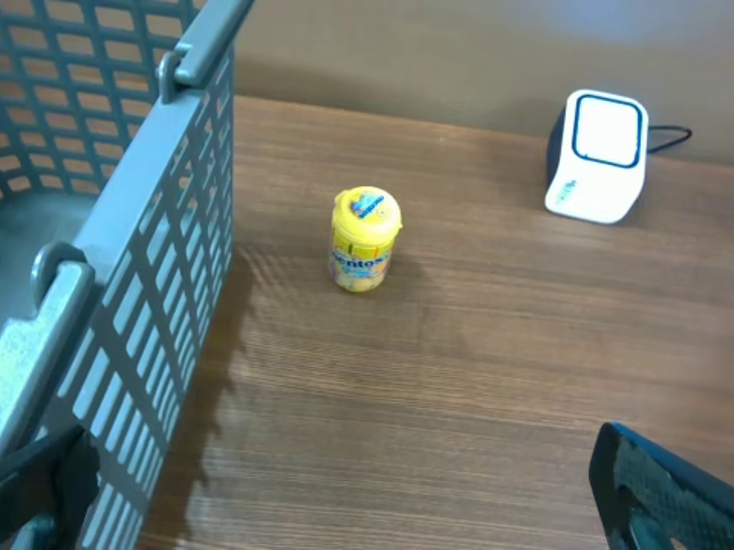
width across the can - 5.1 cm.
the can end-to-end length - 9.6 cm.
